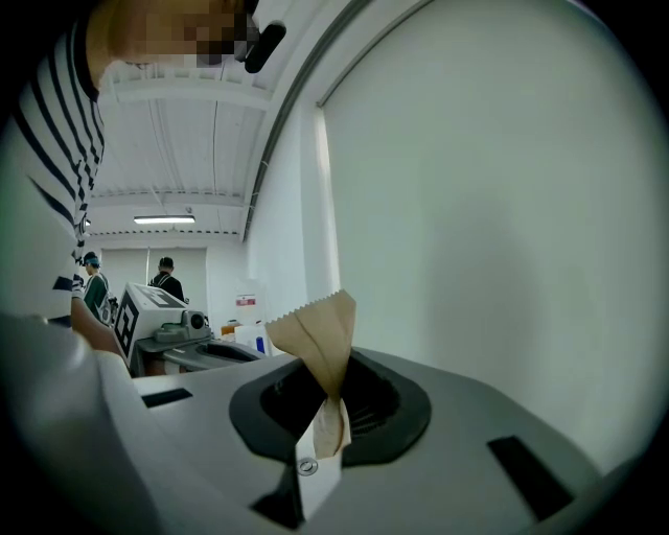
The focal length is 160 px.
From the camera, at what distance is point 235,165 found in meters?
1.696

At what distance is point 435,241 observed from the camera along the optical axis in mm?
370

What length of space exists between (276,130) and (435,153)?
5.727 ft

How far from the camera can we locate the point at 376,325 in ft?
1.733

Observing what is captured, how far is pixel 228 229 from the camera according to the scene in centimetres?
346.8

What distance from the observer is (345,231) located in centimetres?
68.2

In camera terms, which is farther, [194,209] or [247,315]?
[194,209]

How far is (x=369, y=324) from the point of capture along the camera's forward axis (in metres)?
0.558

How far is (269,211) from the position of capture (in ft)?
4.377

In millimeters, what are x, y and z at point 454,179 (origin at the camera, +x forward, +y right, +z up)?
(315, 302, 227)

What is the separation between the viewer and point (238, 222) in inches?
125.85

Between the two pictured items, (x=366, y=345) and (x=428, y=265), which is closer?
(x=428, y=265)

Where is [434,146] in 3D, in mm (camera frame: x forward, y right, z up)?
(343, 283, 350)

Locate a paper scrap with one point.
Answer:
(319, 333)

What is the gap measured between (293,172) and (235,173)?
1.767 m

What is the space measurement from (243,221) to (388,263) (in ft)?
10.544

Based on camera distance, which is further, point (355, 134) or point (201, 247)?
point (201, 247)

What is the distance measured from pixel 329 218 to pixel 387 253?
1.265 feet
